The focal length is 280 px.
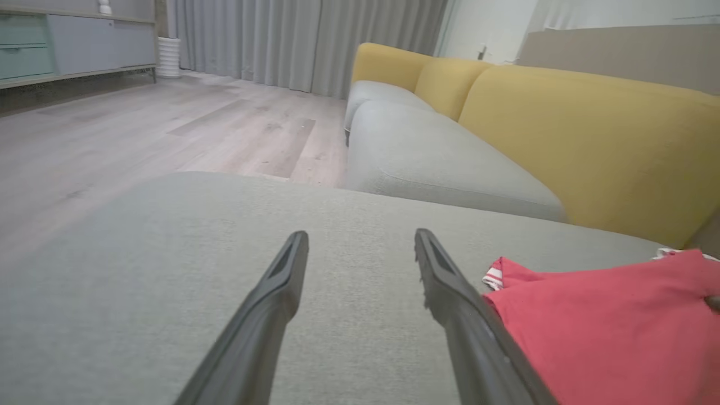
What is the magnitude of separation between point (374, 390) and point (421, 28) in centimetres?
393.5

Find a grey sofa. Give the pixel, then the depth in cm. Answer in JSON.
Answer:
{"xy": [450, 169], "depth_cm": 71.7}

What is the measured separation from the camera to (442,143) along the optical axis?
2.915 feet

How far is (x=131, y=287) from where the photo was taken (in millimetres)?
223

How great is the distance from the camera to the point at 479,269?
1.031 ft

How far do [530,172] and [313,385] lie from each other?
1024mm

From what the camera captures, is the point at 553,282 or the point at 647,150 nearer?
the point at 553,282

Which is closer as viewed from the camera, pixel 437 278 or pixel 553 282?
pixel 437 278

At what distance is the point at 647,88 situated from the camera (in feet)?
2.13

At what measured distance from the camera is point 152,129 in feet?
4.84

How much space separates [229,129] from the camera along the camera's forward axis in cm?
170.4

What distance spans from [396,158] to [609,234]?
481mm

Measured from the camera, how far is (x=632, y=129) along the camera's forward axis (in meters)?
0.63

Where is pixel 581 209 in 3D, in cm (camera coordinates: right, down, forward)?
(60.6, -1.5, 73.3)

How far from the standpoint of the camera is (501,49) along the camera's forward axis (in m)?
1.83

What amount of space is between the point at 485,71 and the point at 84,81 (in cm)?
295.2

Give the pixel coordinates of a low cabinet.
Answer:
[56,45]

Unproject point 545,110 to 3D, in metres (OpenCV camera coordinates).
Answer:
(0.647, -0.364, 0.933)

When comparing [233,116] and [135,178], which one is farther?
[233,116]
